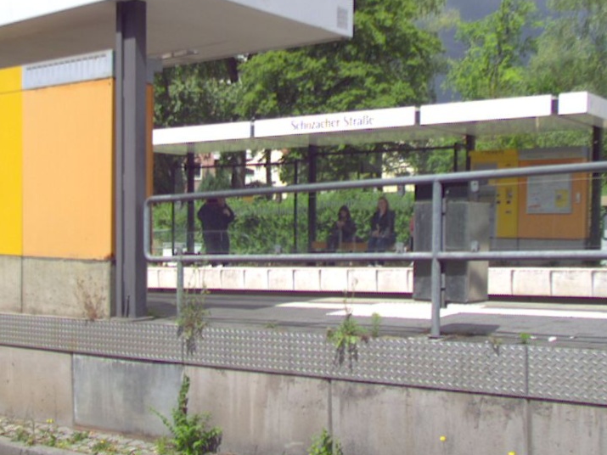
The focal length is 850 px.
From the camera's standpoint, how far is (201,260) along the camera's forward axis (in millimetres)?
5796

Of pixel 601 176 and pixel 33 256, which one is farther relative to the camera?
pixel 601 176

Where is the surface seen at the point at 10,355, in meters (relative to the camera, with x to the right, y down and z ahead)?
(-2.47, 1.05, 6.89)

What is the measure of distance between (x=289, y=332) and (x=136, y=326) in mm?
1350

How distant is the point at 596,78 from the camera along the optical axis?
117 ft

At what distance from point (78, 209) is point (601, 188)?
11063 millimetres

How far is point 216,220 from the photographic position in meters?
18.9

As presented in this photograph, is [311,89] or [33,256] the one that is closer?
[33,256]

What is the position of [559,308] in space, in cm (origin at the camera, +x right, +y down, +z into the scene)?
(173, 54, 604)

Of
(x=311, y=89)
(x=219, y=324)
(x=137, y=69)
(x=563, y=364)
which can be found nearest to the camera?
(x=563, y=364)

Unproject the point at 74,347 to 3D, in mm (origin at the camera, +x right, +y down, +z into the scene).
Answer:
(-1771, 904, 6367)

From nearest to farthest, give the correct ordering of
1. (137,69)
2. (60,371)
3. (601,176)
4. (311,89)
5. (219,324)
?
1. (219,324)
2. (137,69)
3. (60,371)
4. (601,176)
5. (311,89)

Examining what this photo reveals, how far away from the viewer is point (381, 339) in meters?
4.88

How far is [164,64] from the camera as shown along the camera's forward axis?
6.70m

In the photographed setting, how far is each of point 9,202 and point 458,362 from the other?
413cm

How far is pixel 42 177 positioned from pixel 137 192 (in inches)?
42.4

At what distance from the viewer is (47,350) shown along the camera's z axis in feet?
21.6

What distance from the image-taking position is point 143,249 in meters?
6.17

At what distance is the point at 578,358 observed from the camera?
4.22m

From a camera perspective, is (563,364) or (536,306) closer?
(563,364)

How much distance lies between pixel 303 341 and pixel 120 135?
220 centimetres

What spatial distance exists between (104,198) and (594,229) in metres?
11.1

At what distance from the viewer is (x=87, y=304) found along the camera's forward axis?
632 cm
